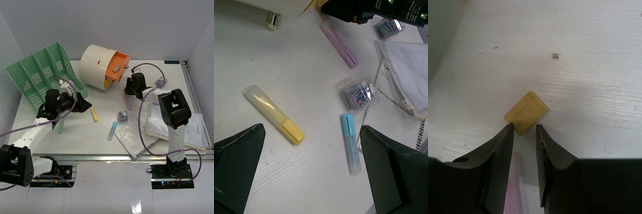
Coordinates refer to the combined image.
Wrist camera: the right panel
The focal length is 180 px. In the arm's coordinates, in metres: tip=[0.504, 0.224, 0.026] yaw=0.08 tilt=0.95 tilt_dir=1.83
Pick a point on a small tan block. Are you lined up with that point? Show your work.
Small tan block: pixel (526, 113)
Where the gripper would land if lowered straight down: (525, 128)
Error right in the picture ≈ 0.001 m
Error up in the picture ≈ 0.014 m
Picture right, in the arm's axes = (cos(yaw), sin(yaw)) = (cos(0.08), sin(0.08)) = (0.997, 0.080)
Picture up, in the arm's axes = (-sin(yaw), cos(yaw)) = (-0.080, 0.997)
Move = error right × picture right + error up × picture up = 0.001 × (0.997, 0.080) + 0.014 × (-0.080, 0.997) = (0.000, 0.014) m
Target = tip + move = (0.504, 0.224) + (0.000, 0.014) = (0.504, 0.238) m
Length of the move = √(0.000² + 0.014²) = 0.014 m
Lined up (within 0.02 m)? 0.014 < 0.02, so yes
